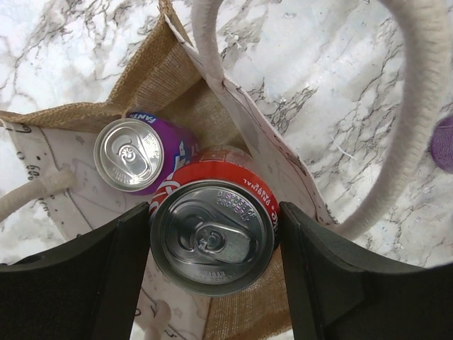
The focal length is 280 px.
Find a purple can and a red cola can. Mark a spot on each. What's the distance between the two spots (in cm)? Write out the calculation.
Purple can: at (140, 148), depth ≈ 20.3 cm
Red cola can: at (214, 212), depth ≈ 11.7 cm
Difference across the image ≈ 6.8 cm
Depth difference = 20.3 - 11.7 = 8.6 cm
Distance = sqrt(difference across the image^2 + depth difference^2) = sqrt(6.8^2 + 8.6^2) = 11.0 cm
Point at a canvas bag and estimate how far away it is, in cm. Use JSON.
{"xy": [159, 83], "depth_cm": 20.8}
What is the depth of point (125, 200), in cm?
24.8
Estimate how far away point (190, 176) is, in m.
0.12
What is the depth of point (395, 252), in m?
0.31
